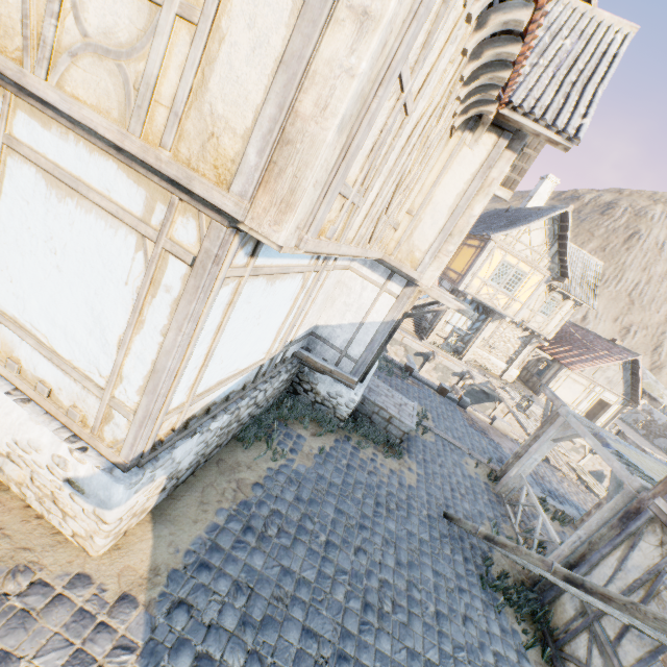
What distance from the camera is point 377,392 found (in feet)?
30.6

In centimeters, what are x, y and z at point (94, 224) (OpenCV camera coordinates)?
(-222, -101, 310)

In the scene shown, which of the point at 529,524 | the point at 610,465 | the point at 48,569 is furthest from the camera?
the point at 529,524

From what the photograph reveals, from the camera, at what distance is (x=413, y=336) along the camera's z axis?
21.5m

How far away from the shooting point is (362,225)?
3.93 metres

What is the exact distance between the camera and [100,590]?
11.3 ft

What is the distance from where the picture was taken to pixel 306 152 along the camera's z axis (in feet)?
7.36

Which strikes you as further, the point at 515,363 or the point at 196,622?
the point at 515,363

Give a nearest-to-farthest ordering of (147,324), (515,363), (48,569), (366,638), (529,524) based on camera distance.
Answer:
(147,324)
(48,569)
(366,638)
(529,524)
(515,363)

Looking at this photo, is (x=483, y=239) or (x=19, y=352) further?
(x=483, y=239)

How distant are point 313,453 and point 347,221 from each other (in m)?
5.14

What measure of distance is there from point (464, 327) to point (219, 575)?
20745mm

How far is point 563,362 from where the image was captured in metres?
24.3

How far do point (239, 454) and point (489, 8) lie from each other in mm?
6794

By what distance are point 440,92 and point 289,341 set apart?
4573mm

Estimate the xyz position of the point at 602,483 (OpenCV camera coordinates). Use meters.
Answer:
(18.45, 10.24, 22.84)

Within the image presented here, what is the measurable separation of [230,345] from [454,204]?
4.76 meters

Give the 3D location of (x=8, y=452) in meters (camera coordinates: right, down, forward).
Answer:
(-3.60, 1.32, 3.70)

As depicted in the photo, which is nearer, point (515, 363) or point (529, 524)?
point (529, 524)

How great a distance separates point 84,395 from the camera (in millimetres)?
3582

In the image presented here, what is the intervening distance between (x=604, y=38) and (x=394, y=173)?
6.21m

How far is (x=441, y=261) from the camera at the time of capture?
21.2 ft

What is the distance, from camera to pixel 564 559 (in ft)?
21.2
